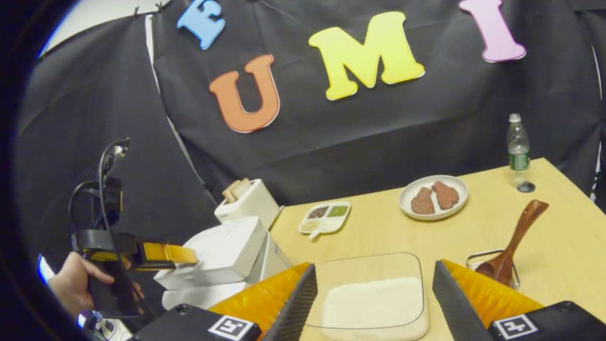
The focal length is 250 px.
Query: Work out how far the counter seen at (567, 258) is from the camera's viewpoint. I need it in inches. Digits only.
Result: 8.3
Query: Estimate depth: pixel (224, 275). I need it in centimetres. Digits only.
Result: 38.1
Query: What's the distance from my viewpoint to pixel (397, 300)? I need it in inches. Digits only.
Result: 14.1
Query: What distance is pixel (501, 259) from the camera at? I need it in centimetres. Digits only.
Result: 23.9
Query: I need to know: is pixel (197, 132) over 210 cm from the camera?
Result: No.
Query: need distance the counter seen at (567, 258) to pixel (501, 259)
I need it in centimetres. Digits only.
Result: 19.7
